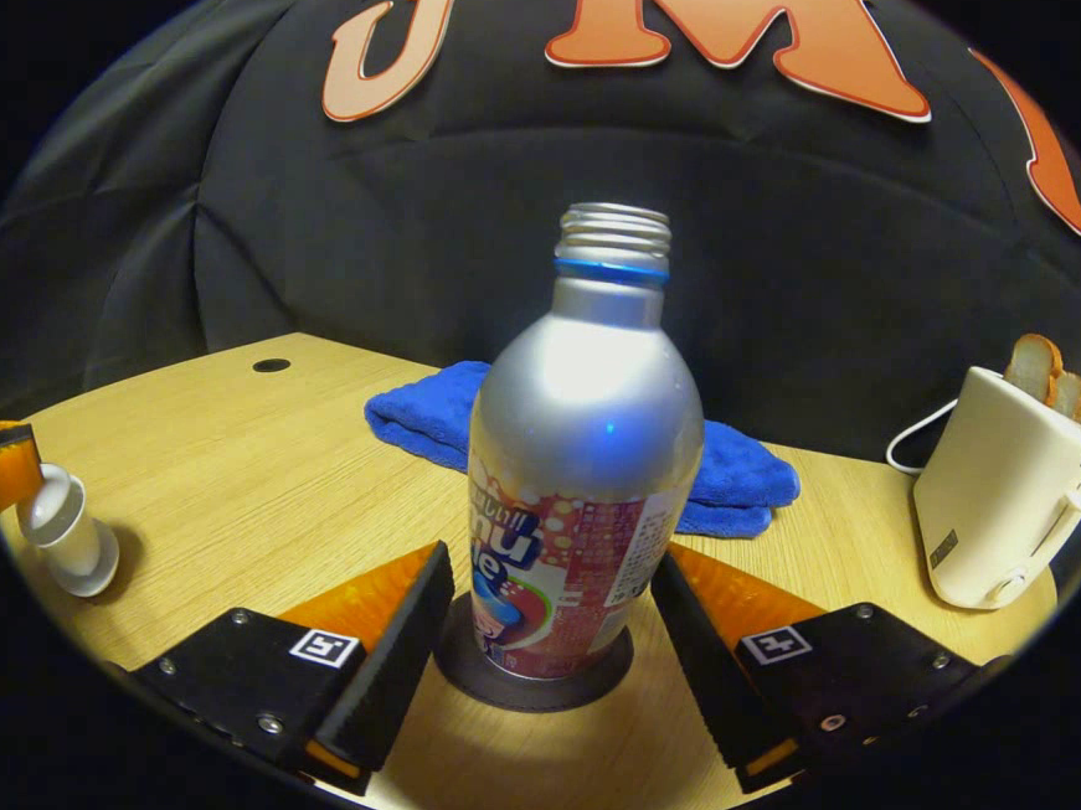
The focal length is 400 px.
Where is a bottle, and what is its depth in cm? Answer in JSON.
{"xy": [585, 453], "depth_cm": 7.9}
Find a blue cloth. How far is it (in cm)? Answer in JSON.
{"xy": [420, 416], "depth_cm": 30.8}
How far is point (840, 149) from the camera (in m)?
0.205
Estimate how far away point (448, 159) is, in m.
0.354
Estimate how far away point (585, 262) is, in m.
0.083
